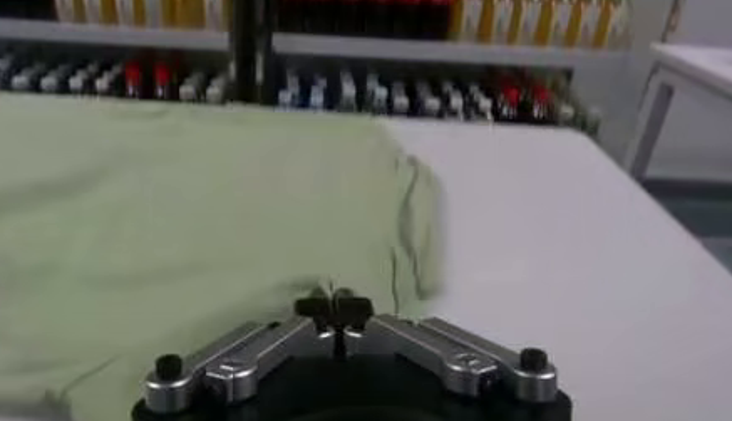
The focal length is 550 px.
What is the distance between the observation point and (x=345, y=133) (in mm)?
617

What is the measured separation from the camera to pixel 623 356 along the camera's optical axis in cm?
36.0

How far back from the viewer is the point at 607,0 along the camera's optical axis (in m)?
1.335

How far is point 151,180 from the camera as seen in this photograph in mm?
489

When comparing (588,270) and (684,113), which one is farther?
(684,113)

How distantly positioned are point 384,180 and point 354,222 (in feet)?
0.268

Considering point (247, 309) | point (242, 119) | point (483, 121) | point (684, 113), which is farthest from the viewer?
point (684, 113)

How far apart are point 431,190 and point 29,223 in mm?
344

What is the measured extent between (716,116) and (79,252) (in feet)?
7.744

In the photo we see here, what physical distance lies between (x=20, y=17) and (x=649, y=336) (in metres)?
1.438

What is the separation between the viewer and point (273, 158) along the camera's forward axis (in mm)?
554

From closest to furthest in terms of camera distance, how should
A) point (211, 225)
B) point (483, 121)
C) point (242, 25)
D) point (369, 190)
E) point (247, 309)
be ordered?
point (247, 309), point (211, 225), point (369, 190), point (242, 25), point (483, 121)

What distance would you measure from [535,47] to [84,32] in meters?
1.105

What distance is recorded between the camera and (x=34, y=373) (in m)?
0.291

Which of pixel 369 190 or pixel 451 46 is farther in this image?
pixel 451 46

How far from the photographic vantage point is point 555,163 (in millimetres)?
609

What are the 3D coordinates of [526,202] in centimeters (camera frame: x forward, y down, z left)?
(52.5, -0.9, -14.8)

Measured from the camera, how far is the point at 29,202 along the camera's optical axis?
43.9 cm

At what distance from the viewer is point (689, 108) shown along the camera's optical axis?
212.8 cm

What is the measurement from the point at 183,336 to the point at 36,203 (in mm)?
215

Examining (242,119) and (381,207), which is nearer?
(381,207)

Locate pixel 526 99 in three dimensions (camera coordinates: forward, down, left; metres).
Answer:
(1.452, -0.289, -0.414)

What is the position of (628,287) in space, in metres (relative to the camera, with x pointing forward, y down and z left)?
(0.424, 0.056, -0.192)
